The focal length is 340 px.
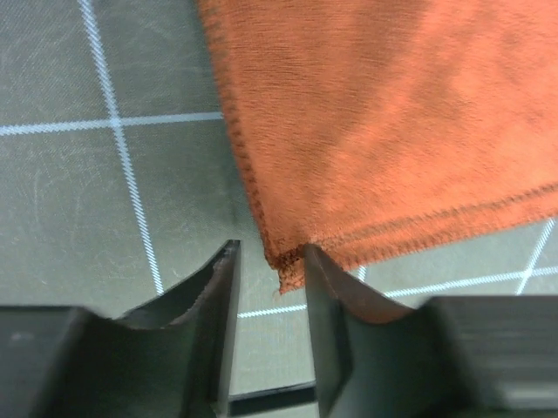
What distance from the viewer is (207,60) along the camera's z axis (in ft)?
0.40

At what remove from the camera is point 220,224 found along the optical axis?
155mm

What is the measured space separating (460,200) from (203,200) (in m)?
0.12

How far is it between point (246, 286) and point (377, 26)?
5.08 inches

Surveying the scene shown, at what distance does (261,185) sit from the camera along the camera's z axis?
5.60 inches

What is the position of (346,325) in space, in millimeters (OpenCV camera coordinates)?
(13, 22, 65)

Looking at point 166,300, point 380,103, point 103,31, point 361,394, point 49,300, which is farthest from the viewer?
point 49,300

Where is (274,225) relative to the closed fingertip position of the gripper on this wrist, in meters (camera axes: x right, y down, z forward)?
(0.001, -0.012, 0.002)

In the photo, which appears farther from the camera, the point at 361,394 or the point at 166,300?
the point at 166,300

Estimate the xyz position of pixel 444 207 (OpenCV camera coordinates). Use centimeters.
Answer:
(8.0, -0.2, 16.6)

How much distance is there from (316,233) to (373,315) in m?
0.09

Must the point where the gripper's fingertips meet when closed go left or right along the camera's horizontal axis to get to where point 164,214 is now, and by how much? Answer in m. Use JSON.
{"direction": "left", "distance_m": 0.047}

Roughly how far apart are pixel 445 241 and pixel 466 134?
0.06m

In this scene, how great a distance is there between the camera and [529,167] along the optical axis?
6.39 inches

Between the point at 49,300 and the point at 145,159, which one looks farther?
the point at 49,300

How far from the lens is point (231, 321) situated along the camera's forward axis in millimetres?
118

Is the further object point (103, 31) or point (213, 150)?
point (213, 150)

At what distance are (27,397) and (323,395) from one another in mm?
84

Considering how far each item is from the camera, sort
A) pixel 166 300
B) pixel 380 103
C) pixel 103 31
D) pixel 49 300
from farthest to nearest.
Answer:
1. pixel 49 300
2. pixel 380 103
3. pixel 103 31
4. pixel 166 300

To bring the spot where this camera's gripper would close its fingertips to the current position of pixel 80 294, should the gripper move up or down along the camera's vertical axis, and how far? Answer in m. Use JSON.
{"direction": "down", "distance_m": 0.022}

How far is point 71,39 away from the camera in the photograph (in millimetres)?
112

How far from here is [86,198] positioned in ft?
0.46

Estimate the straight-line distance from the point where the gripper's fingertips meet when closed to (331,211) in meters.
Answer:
0.03

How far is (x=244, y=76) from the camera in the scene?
0.398 feet

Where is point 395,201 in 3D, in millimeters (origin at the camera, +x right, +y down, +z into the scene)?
(53, -4, 158)

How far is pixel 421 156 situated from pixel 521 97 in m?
0.05

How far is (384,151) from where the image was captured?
0.14 metres
